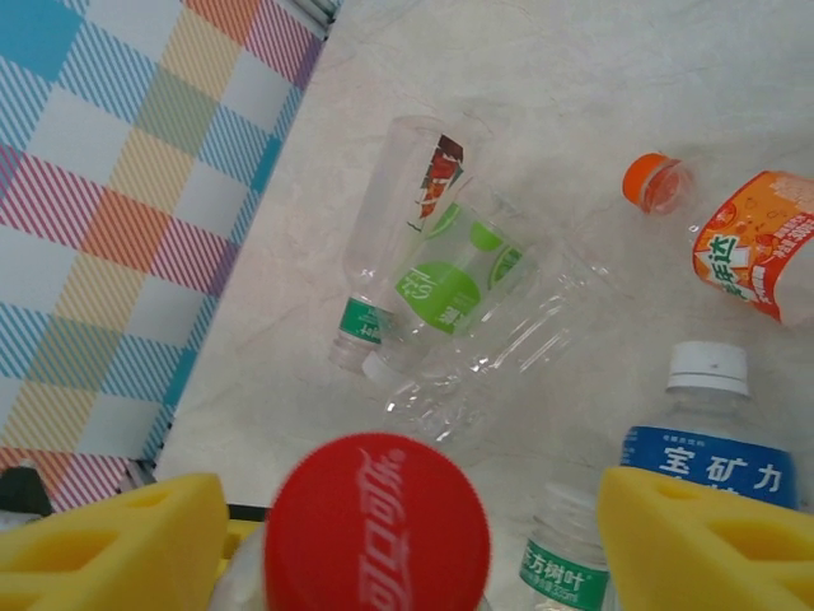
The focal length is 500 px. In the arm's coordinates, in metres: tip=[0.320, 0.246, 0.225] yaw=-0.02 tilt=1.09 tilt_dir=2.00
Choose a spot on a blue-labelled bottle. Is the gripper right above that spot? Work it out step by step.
Blue-labelled bottle: pixel (702, 442)
Spot straight below the gripper: (698, 530)
Gap right in the image ≈ 0.023 m
Gap up in the image ≈ 0.028 m
Image right, in the arm's axes = (cos(yaw), sin(yaw)) = (cos(-0.02), sin(-0.02)) = (1.000, -0.020)
Image up, in the arm's axes = (-sin(yaw), cos(yaw)) = (0.020, 1.000)
Move = gap right × image right + gap up × image up = 0.023 × (1.000, -0.020) + 0.028 × (0.020, 1.000) = (0.024, 0.028) m
Goal = tip + move = (0.320, 0.246) + (0.024, 0.028) = (0.344, 0.274) m
Length of the move = √(0.024² + 0.028²) = 0.037 m
Lined up (within 0.02 m)? 0.037 ≥ 0.02, so no
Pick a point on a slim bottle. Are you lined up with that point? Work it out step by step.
Slim bottle: pixel (420, 162)
Spot straight below the gripper: (698, 530)
Gap right in the image ≈ -0.109 m
Gap up in the image ≈ 0.253 m
Image right, in the arm's axes = (cos(yaw), sin(yaw)) = (cos(-0.02), sin(-0.02)) = (1.000, -0.020)
Image up, in the arm's axes = (-sin(yaw), cos(yaw)) = (0.020, 1.000)
Move = gap right × image right + gap up × image up = -0.109 × (1.000, -0.020) + 0.253 × (0.020, 1.000) = (-0.104, 0.255) m
Goal = tip + move = (0.320, 0.246) + (-0.104, 0.255) = (0.216, 0.501) m
Length of the move = √((-0.104)² + 0.255²) = 0.275 m
Lined up (within 0.02 m)? 0.275 ≥ 0.02, so no
